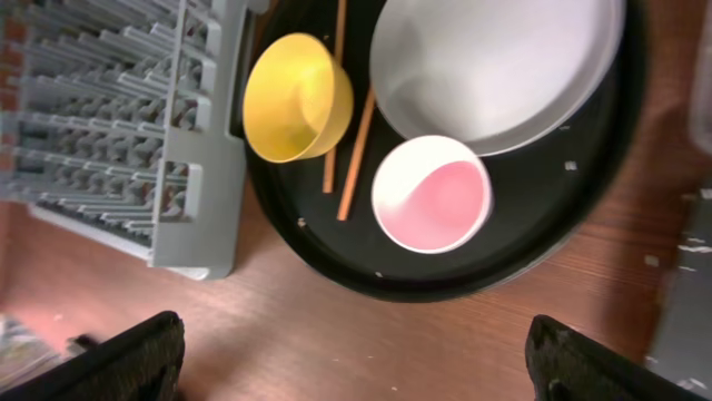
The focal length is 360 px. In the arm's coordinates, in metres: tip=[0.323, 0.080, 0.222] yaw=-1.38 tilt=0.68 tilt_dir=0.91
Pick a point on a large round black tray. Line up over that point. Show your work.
Large round black tray: at (547, 194)
Spot straight below the gripper: (486, 259)
Gap right in the image: about 0.046 m
Gap up in the image: about 0.052 m
Image right, in the arm's axes = (cos(yaw), sin(yaw)) = (cos(-1.38), sin(-1.38)) = (0.190, -0.982)
Image up, in the arm's axes = (-sin(yaw), cos(yaw)) = (0.982, 0.190)
Move = gap right * image right + gap up * image up = 0.046 * (0.190, -0.982) + 0.052 * (0.982, 0.190) = (0.060, -0.035) m
New position = tip + move = (0.323, 0.080) + (0.060, -0.035) = (0.383, 0.045) m
Length of the move = sqrt(0.060^2 + (-0.035)^2) = 0.069 m
Already lined up (within 0.02 m)? 0.069 >= 0.02, so no
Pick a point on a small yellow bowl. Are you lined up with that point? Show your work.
Small yellow bowl: at (297, 110)
Spot straight below the gripper: (486, 259)
Gap right in the image: about -0.190 m
Gap up in the image: about 0.151 m
Image right, in the arm's axes = (cos(yaw), sin(yaw)) = (cos(-1.38), sin(-1.38)) = (0.190, -0.982)
Image up, in the arm's axes = (-sin(yaw), cos(yaw)) = (0.982, 0.190)
Move = gap right * image right + gap up * image up = -0.190 * (0.190, -0.982) + 0.151 * (0.982, 0.190) = (0.112, 0.215) m
New position = tip + move = (0.323, 0.080) + (0.112, 0.215) = (0.435, 0.295) m
Length of the move = sqrt(0.112^2 + 0.215^2) = 0.242 m
Lined up (within 0.02 m)? 0.242 >= 0.02, so no
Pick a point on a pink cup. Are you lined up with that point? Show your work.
Pink cup: at (431, 194)
Spot straight below the gripper: (486, 259)
Gap right in the image: about -0.029 m
Gap up in the image: about 0.050 m
Image right, in the arm's axes = (cos(yaw), sin(yaw)) = (cos(-1.38), sin(-1.38)) = (0.190, -0.982)
Image up, in the arm's axes = (-sin(yaw), cos(yaw)) = (0.982, 0.190)
Move = gap right * image right + gap up * image up = -0.029 * (0.190, -0.982) + 0.050 * (0.982, 0.190) = (0.044, 0.038) m
New position = tip + move = (0.323, 0.080) + (0.044, 0.038) = (0.367, 0.118) m
Length of the move = sqrt(0.044^2 + 0.038^2) = 0.058 m
Lined up (within 0.02 m)? 0.058 >= 0.02, so no
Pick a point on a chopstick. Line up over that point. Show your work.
Chopstick: at (359, 146)
Spot straight below the gripper: (486, 259)
Gap right in the image: about -0.113 m
Gap up in the image: about 0.103 m
Image right, in the arm's axes = (cos(yaw), sin(yaw)) = (cos(-1.38), sin(-1.38)) = (0.190, -0.982)
Image up, in the arm's axes = (-sin(yaw), cos(yaw)) = (0.982, 0.190)
Move = gap right * image right + gap up * image up = -0.113 * (0.190, -0.982) + 0.103 * (0.982, 0.190) = (0.080, 0.131) m
New position = tip + move = (0.323, 0.080) + (0.080, 0.131) = (0.403, 0.211) m
Length of the move = sqrt(0.080^2 + 0.131^2) = 0.153 m
Already lined up (within 0.02 m)? 0.153 >= 0.02, so no
